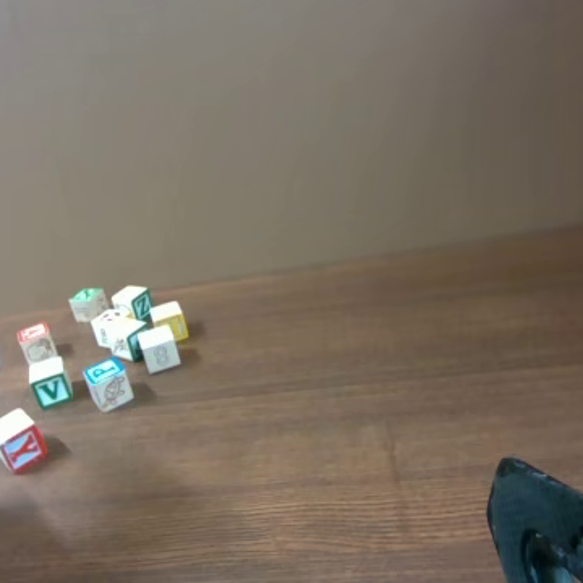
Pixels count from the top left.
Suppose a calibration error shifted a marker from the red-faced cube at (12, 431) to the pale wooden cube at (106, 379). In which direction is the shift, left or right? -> right
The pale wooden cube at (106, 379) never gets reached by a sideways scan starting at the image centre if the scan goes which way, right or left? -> right
